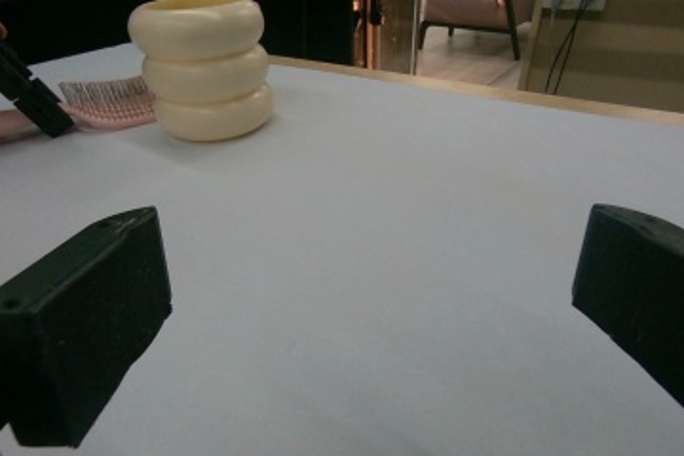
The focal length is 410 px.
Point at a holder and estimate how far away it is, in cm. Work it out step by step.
Position in the image: (200, 73)
Edges: (143, 77), (269, 59)
Span in the image = √((269 − 143)² + (77 − 59)²) = 127 px
True span ≈ 9.9 cm
Depth = focal length × true span ÷ span in the image = 410 × 9.9 ÷ 127 = 32.0 cm
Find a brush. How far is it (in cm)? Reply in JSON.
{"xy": [111, 101], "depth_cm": 38.9}
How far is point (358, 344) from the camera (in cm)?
17.1
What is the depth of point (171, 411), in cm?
15.1
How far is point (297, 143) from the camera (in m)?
0.337
